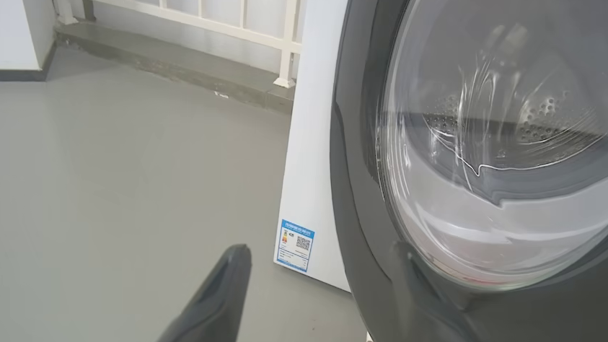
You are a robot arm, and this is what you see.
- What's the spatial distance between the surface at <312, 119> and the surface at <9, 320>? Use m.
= 0.568
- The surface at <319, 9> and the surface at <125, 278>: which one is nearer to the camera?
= surface at <319, 9>
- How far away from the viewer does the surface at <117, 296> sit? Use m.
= 0.607
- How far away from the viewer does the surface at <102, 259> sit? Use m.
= 0.673
